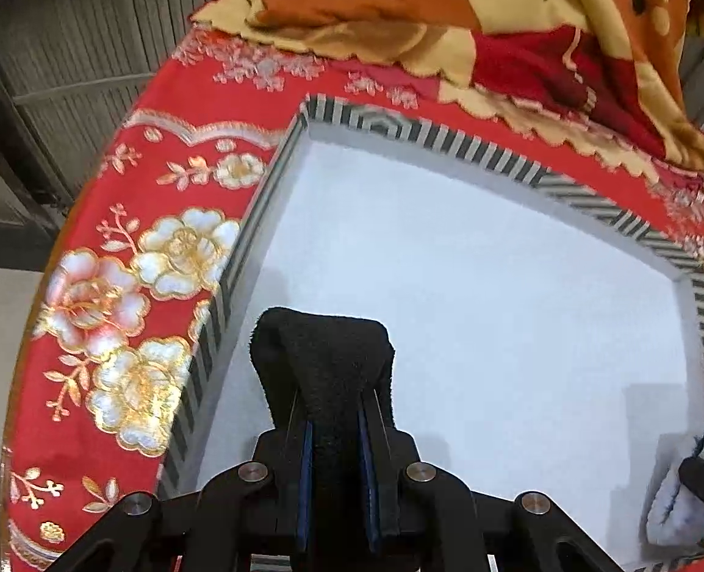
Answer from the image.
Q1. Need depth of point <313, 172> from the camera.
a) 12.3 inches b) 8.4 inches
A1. b) 8.4 inches

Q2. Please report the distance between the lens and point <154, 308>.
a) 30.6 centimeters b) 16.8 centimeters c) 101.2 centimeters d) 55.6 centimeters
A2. b) 16.8 centimeters

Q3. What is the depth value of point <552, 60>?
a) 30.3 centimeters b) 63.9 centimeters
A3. a) 30.3 centimeters

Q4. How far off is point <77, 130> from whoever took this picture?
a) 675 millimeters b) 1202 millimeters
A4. a) 675 millimeters

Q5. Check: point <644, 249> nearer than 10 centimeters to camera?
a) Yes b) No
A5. b) No

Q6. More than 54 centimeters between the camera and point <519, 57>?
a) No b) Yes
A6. a) No

